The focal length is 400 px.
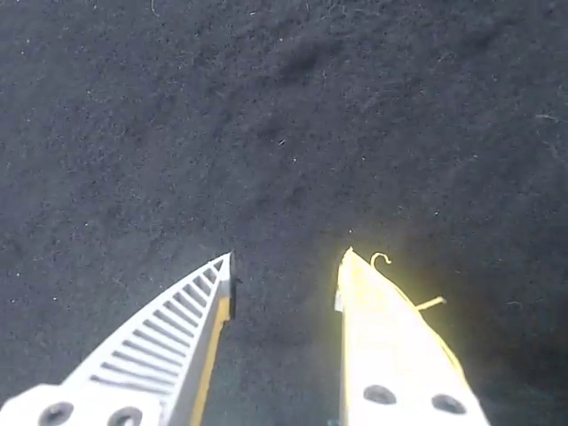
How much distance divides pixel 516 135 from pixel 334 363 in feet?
0.369

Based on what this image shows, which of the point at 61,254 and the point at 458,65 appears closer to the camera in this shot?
the point at 458,65

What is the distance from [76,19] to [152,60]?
5.2cm

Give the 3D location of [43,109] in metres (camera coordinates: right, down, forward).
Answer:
(-0.117, -0.050, 0.207)

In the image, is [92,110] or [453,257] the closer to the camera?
[453,257]

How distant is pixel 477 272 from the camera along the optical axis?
0.153 metres

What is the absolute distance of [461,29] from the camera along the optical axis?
0.161 metres

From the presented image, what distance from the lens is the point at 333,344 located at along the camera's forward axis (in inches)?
6.36

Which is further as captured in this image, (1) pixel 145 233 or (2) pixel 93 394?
(1) pixel 145 233

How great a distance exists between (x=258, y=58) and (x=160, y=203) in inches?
3.14

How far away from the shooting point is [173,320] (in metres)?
0.091

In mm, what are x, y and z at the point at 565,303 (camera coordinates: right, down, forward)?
(105, 34, 145)

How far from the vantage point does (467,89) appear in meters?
0.159

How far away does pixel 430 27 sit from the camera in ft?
0.539

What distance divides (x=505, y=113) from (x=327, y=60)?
0.073 metres

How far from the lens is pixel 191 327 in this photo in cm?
8.9

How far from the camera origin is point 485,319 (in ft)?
0.493

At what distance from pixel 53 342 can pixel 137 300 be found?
0.048m

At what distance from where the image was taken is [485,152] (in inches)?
6.13

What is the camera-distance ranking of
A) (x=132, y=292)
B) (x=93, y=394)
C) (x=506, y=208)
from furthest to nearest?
(x=132, y=292)
(x=506, y=208)
(x=93, y=394)

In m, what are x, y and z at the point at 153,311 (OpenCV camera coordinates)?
(-0.027, 0.024, 0.093)

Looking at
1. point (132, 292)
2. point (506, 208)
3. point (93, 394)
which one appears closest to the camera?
point (93, 394)
